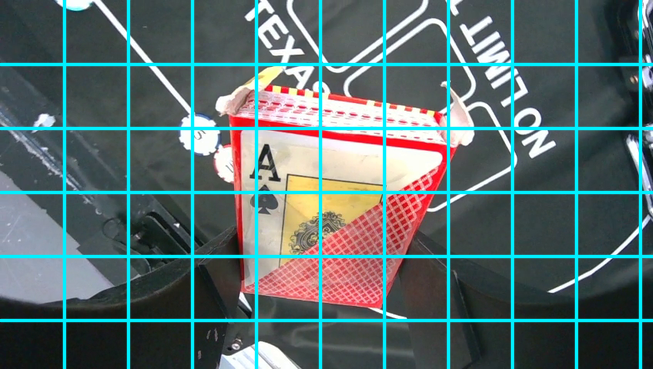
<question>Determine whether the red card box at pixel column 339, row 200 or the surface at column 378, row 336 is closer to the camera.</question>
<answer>The red card box at pixel column 339, row 200.</answer>
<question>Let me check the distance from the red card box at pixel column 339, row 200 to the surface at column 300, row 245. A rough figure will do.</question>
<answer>0.03 m.</answer>
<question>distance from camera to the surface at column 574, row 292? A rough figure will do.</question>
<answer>0.35 m.</answer>
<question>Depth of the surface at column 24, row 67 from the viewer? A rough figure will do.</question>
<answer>0.30 m.</answer>
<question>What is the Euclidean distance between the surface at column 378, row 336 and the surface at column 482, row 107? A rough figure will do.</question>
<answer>0.27 m.</answer>
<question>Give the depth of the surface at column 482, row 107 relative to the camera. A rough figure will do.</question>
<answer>0.28 m.</answer>
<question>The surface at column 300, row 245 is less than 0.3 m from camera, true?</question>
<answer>Yes.</answer>
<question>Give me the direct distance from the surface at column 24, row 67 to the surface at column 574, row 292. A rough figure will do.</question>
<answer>0.58 m.</answer>
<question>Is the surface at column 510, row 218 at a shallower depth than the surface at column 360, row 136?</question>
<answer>No.</answer>
